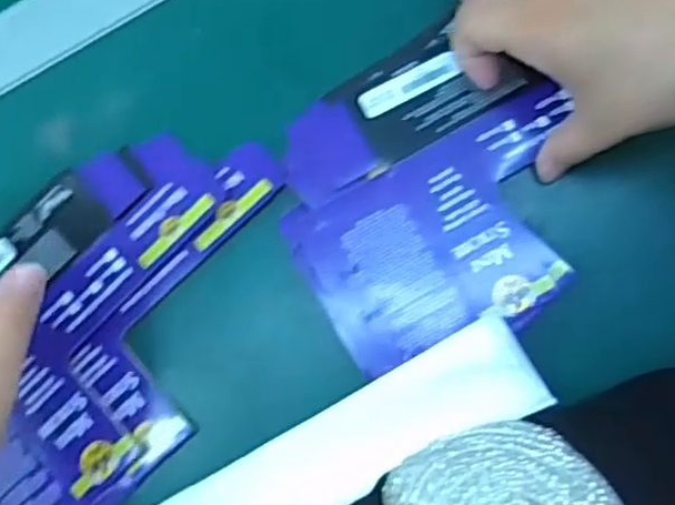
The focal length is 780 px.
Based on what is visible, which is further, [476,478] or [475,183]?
[475,183]

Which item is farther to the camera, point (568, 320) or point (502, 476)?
point (568, 320)

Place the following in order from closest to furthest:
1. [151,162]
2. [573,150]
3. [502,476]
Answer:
[502,476] < [573,150] < [151,162]

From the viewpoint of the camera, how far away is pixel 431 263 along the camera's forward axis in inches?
14.75

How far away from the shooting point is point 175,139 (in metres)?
0.404

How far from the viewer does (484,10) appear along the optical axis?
35.2cm

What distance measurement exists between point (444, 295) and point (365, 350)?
4.5 cm

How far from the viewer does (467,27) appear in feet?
1.165

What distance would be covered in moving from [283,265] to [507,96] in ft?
0.456

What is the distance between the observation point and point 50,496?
0.388 m

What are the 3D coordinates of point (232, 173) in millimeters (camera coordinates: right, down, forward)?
(-54, -40, 399)

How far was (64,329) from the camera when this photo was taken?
39.7 centimetres

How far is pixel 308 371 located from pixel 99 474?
0.115 m

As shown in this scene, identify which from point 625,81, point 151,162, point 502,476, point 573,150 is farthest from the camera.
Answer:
point 151,162

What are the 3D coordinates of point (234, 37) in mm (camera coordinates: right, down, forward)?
(-55, -115, 416)

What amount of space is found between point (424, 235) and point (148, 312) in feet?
0.477

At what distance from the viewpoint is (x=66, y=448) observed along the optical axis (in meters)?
0.390

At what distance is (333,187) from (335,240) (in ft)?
0.088

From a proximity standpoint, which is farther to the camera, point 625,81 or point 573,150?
point 573,150

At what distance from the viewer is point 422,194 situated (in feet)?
1.247

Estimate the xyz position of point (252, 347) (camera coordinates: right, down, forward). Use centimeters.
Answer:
(-4.3, 4.8, 39.5)

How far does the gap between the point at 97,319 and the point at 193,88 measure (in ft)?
0.426

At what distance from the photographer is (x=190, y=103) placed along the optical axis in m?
0.409
